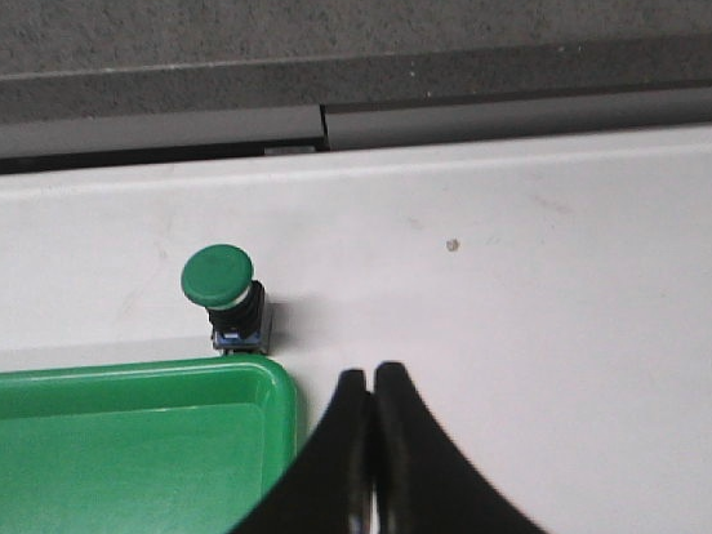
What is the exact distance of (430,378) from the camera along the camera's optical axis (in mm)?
382

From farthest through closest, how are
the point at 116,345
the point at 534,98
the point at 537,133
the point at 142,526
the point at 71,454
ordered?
the point at 537,133 → the point at 534,98 → the point at 116,345 → the point at 71,454 → the point at 142,526

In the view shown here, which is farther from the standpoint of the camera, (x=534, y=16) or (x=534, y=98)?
(x=534, y=98)

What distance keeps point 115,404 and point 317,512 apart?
346mm

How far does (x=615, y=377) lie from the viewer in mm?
373

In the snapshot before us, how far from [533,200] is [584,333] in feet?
0.347

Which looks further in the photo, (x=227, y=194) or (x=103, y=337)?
(x=227, y=194)

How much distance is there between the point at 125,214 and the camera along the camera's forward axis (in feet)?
1.534

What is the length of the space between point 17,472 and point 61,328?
0.090 meters

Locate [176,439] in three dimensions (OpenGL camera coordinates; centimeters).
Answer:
(-10.5, -10.0, -37.8)

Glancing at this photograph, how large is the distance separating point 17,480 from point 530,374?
0.991ft

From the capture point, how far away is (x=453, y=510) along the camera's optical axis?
0.233ft

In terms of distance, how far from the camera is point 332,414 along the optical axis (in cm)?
9.6

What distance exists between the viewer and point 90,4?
442 mm

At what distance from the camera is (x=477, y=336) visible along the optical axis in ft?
1.294

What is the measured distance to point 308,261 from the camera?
0.433 metres

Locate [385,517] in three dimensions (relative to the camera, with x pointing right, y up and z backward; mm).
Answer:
(4, -35, -91)

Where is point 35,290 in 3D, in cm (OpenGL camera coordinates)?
(-21.6, -1.6, -43.7)

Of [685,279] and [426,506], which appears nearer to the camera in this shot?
[426,506]

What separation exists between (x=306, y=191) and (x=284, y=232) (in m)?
0.039

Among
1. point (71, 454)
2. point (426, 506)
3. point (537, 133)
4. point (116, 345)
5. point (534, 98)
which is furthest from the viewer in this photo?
point (537, 133)

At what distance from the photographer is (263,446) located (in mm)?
369

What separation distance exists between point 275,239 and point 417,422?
36.2 cm
